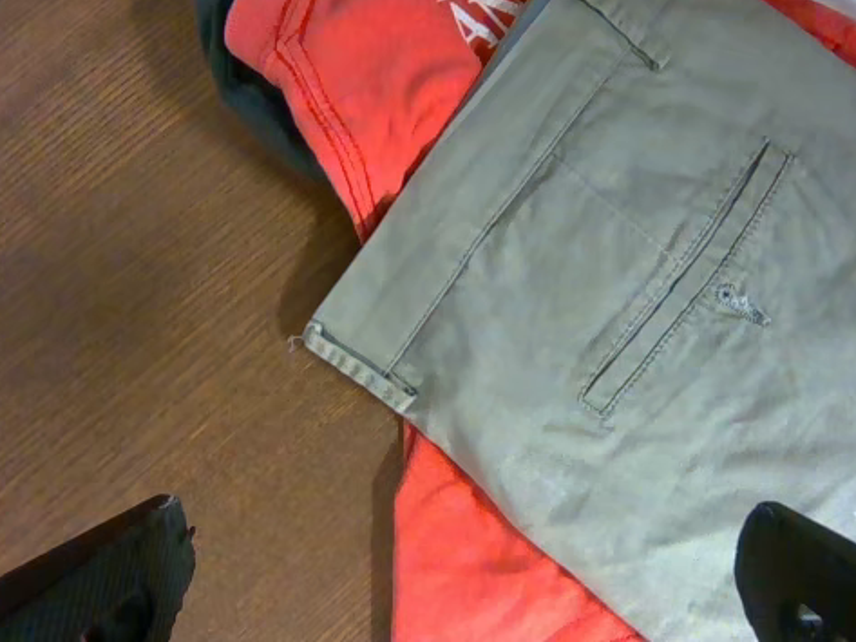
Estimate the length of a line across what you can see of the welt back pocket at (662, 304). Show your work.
Physical span ≈ 13.6 cm
Edges: (583, 405), (783, 152)
Span in the image = √((783 - 583)² + (405 - 152)²) = 323 px
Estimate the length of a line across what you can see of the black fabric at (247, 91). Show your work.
Physical span ≈ 1.7 cm
Edges: (225, 103), (266, 82)
Span in the image = √((266 - 225)² + (103 - 82)²) = 46 px
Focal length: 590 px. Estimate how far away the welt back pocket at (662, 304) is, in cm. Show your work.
Depth = focal length · physical span / span in the image = 590 · 13.6 / 323 = 24.8 cm
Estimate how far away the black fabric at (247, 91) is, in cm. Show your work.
Depth = focal length · physical span / span in the image = 590 · 1.7 / 46 = 21.8 cm
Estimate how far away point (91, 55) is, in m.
0.254
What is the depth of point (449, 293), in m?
0.229
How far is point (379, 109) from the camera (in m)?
0.213
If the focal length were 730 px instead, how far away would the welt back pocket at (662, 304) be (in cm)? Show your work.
Depth = focal length · physical span / span in the image = 730 · 13.6 / 323 = 30.7 cm
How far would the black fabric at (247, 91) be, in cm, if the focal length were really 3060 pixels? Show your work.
Depth = focal length · physical span / span in the image = 3060 · 1.7 / 46 = 113.1 cm
